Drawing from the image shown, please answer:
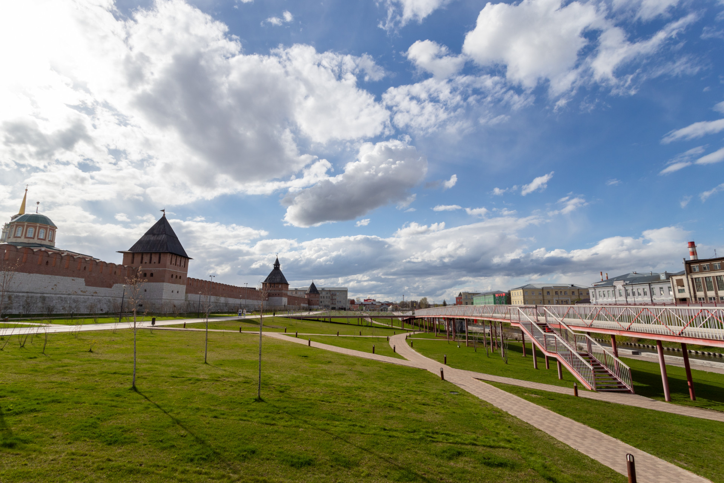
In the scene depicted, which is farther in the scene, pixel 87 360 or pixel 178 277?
pixel 178 277

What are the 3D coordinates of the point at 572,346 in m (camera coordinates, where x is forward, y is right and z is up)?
(21.75, 13.99, -6.95)

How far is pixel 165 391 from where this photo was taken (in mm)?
11445

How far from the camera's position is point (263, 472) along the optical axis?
7.02m

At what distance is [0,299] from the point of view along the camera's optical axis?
81.8 ft

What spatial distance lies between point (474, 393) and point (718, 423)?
9.26 meters

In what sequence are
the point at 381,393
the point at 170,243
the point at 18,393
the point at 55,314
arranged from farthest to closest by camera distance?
the point at 170,243
the point at 55,314
the point at 381,393
the point at 18,393

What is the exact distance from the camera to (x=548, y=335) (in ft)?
76.0

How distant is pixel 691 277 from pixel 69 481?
82.3 metres

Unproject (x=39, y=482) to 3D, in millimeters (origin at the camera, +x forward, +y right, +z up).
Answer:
(5961, -5864, -4375)

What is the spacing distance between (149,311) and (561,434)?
5924 cm

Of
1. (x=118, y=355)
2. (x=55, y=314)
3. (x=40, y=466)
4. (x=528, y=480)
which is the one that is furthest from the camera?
(x=55, y=314)

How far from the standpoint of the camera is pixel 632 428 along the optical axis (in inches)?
472

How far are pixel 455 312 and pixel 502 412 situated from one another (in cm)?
2983

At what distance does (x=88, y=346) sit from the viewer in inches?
726

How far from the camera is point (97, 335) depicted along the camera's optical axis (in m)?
23.0

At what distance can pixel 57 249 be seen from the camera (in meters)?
59.7

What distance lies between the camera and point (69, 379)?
38.1 ft

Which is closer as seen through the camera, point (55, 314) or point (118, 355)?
point (118, 355)

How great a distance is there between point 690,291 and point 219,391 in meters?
78.6

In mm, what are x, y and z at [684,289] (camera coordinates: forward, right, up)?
(59719, 58890, -8766)

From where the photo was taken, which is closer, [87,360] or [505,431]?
[505,431]

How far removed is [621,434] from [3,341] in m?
28.8
